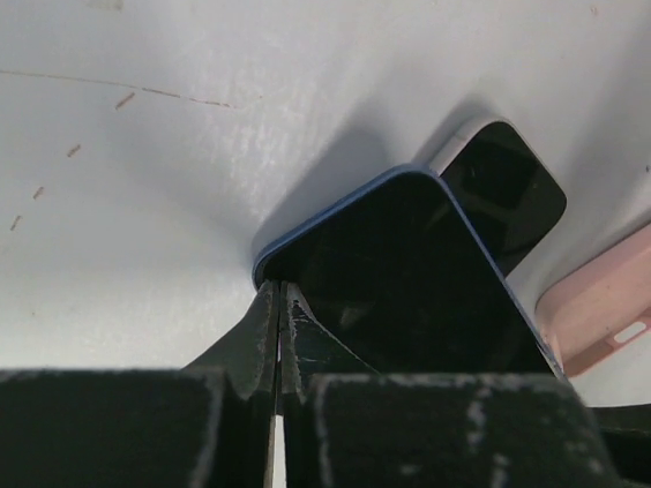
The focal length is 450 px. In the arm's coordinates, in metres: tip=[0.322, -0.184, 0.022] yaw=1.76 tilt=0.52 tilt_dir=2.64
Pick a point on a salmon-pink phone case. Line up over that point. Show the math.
Salmon-pink phone case: at (596, 309)
Spot straight below the gripper: (272, 279)
Offset right in the picture ~ 0.193 m
Offset up in the picture ~ -0.068 m
Picture right, in the arm's axes = (cos(yaw), sin(yaw)) = (cos(1.76), sin(1.76)) = (-0.188, 0.982)
Picture up, in the arm's axes = (-sin(yaw), cos(yaw)) = (-0.982, -0.188)
Move = offset right * picture right + offset up * picture up = 0.193 * (-0.188, 0.982) + (-0.068) * (-0.982, -0.188) = (0.030, 0.202) m
New position = tip + move = (0.322, -0.184) + (0.030, 0.202) = (0.352, 0.018) m
Distance to move = sqrt(0.030**2 + 0.202**2) = 0.204 m
Lined up before the move (within 0.02 m)? 0.204 >= 0.02, so no
